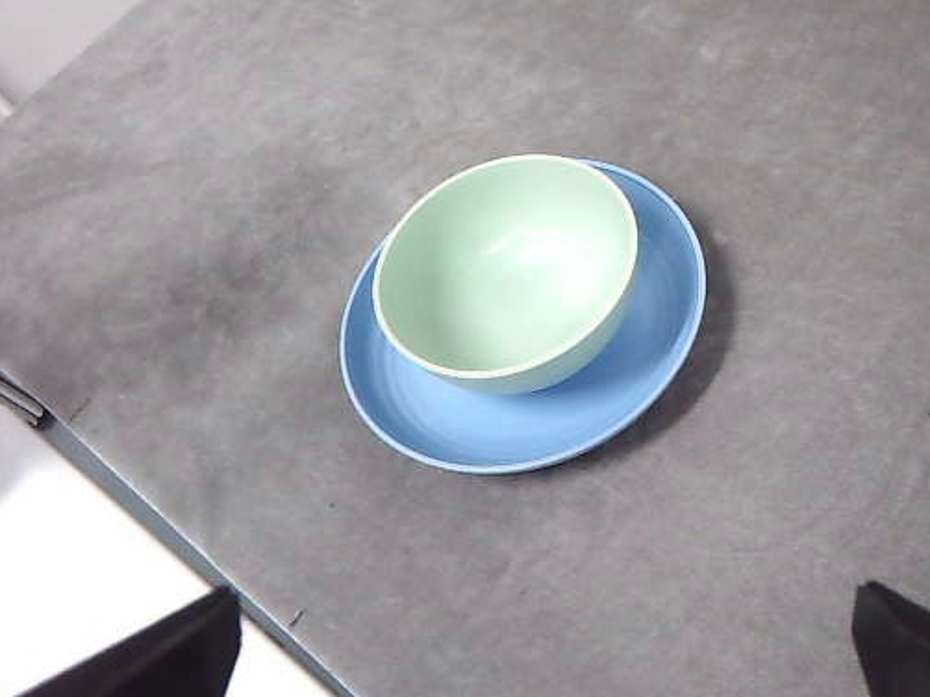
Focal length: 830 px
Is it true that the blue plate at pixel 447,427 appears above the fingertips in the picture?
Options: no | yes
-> yes
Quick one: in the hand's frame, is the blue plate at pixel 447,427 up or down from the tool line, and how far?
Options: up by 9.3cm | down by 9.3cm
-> down by 9.3cm
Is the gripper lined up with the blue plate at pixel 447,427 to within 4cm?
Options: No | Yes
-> No
